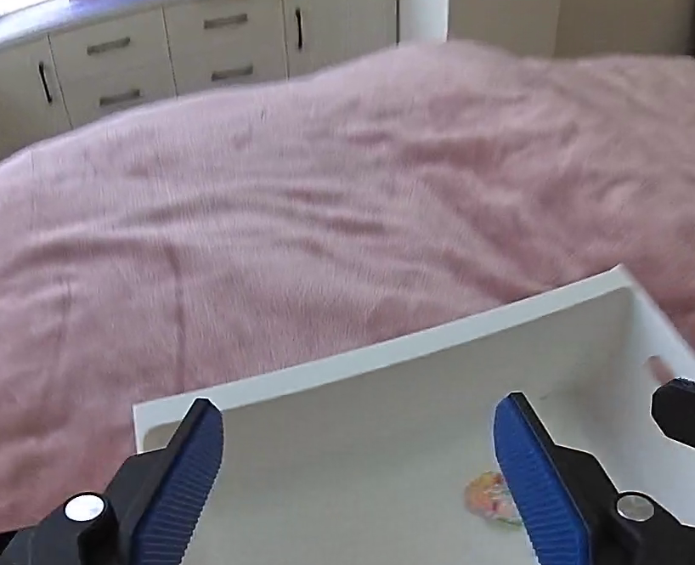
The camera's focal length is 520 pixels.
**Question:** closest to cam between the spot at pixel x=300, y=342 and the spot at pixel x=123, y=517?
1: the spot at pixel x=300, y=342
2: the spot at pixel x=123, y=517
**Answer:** 2

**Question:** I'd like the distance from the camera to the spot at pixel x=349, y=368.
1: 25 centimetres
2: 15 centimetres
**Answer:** 1

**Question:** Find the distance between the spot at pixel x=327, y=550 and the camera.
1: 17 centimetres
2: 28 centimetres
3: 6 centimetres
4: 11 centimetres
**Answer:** 2

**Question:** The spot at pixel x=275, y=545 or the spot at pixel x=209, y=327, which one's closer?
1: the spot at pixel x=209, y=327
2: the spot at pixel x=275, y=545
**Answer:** 2

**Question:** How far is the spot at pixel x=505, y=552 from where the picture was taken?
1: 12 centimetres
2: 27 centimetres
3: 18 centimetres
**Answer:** 2

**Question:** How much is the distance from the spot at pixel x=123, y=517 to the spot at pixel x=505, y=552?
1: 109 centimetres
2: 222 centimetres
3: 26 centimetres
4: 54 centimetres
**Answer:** 3

